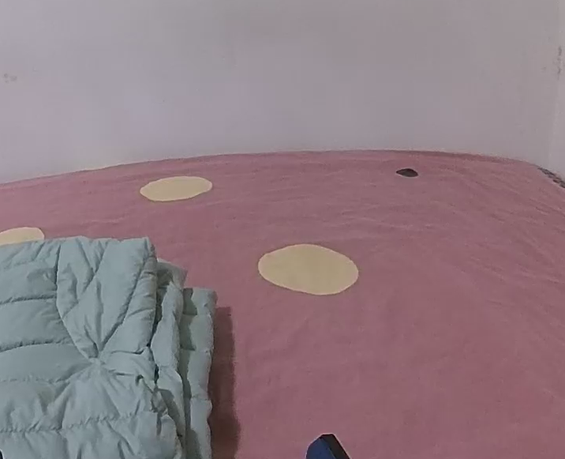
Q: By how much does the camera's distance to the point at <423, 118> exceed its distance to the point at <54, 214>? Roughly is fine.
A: Depth difference is 278 millimetres.
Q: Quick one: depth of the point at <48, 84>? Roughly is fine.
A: That's 695 millimetres.
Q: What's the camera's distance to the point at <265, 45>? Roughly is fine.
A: 737 millimetres or so.
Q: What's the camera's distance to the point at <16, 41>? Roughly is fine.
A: It's roughly 656 millimetres from the lens.
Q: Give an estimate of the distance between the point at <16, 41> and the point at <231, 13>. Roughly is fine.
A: My estimate is 342 millimetres.
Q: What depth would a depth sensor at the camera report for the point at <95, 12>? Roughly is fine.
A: That's 667 millimetres.
